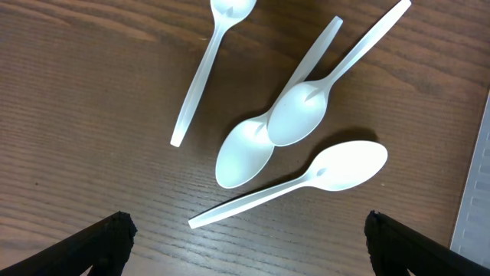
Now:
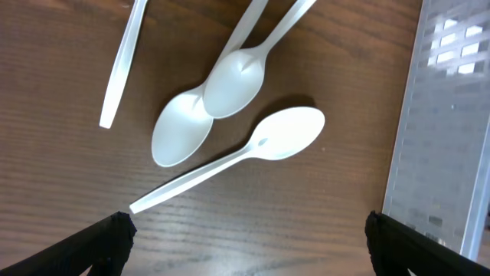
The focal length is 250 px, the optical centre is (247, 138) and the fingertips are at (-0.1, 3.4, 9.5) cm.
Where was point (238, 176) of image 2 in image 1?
[293, 202]
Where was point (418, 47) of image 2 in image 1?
out of view
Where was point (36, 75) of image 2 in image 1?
[124, 96]
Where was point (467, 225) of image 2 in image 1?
out of view
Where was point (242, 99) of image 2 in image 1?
[303, 129]
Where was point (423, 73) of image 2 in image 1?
out of view
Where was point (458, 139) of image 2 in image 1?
out of view
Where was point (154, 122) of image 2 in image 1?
[219, 144]
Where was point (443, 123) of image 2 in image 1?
out of view
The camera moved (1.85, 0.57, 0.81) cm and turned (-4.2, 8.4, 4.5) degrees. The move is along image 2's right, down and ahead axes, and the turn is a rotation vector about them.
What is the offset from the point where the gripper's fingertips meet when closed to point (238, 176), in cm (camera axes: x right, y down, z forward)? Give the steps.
Match in image 1: (293, 202)
Lens distortion: small
Without the rotation = (293, 202) rotated by (4.2, -8.4, -4.5) degrees = (259, 180)
Shift in x = 259 - 238 = 21 px
Pixels from centre = 259 - 247 = 12 px
Depth = (focal length × move right - pixels from centre × move ahead) / shift = (250 × 1.85 - 12 × 0.81) / 21 = (462.5 - 9.72) / 21 = 452.78 / 21 = 21.6 cm
Right of the camera = (x - centre x) × depth / focal length = (238 - 247) × 21.6 / 250 = -0.8 cm
Down from the camera = (y - centre y) × depth / focal length = (176 - 138) × 21.6 / 250 = 3.3 cm
Offset = (right, down, depth) - fingertips = (-0.8, 3.3, 21.6) - (-0.1, 3.4, 9.5) = (-0.7, -0.1, 12.1) cm
Would the fingertips close on that exact spot? no
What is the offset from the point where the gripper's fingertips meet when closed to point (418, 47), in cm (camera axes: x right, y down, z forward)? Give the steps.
Match in image 1: out of view, so can't triangulate
Depth by eye ≈ 21.8 cm
Right of the camera ≈ 15.2 cm
Down from the camera ≈ -8.1 cm
Offset = (right, down, depth) - fingertips = (15.2, -8.1, 21.8) - (-0.1, 3.4, 9.5) = (15.3, -11.5, 12.3) cm
Would the fingertips close on that exact spot? no
